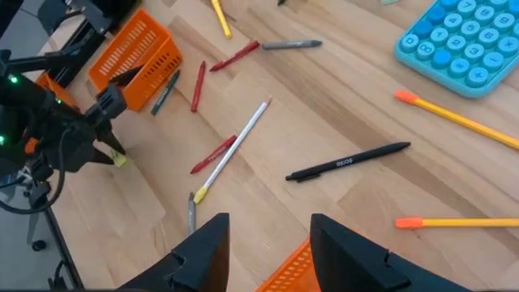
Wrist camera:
### How far left/right must the TCP travel to sit in line with the blue calculator near [472, 37] in inches? Use a full sentence.
The lateral shift required before the jaws line up with the blue calculator near [472, 37] is 9.0 inches right.

### how far sideways is the black pen near [308, 173] from the tool tip
(in inches) Use a full sentence.
To be in line with the black pen near [308, 173], the fingertips should slide 2.7 inches right.

### The blue calculator near [472, 37]: how far in front of the fingers, along the direction the hand points in inches? Use a full sentence.
The blue calculator near [472, 37] lies ahead of the gripper tips, along the gripper axis, by 9.9 inches.

### wrist view, fingers at the blue calculator near [472, 37], up or down? Use a full sentence.
To line up on the blue calculator near [472, 37], the camera view shows the gripper should go up.

### If we only count the gripper's forward direction, how far is the black pen near [308, 173] from the fingertips in inches? Use a full sentence.
Along the gripper's pointing direction, the black pen near [308, 173] lies ahead of the fingertips by 10.1 inches.

